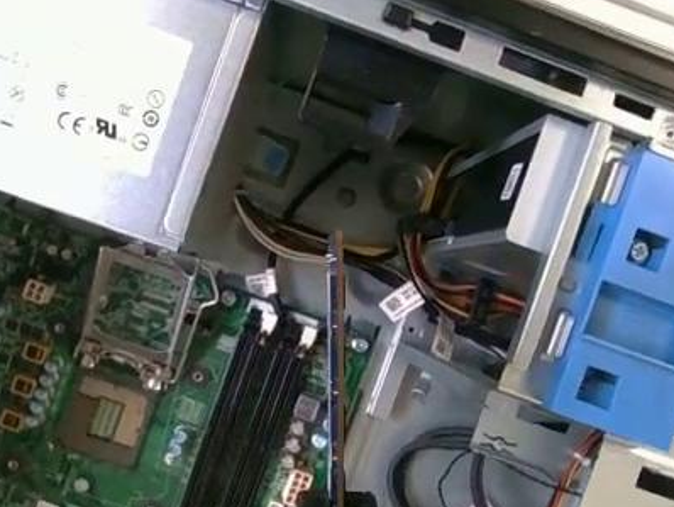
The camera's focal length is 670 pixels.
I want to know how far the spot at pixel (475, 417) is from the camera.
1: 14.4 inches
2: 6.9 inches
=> 1
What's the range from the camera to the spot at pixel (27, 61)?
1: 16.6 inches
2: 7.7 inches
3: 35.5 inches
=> 2
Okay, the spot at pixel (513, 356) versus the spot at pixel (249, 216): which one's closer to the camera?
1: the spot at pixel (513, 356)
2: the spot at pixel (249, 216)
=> 1
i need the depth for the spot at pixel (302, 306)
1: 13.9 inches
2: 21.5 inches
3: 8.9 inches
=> 1
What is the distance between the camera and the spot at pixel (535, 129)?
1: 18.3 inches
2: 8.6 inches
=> 2
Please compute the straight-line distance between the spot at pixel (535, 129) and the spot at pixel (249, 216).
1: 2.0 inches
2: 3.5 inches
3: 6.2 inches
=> 3
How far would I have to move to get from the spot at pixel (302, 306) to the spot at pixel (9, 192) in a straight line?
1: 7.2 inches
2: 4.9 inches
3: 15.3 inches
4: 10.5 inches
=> 1
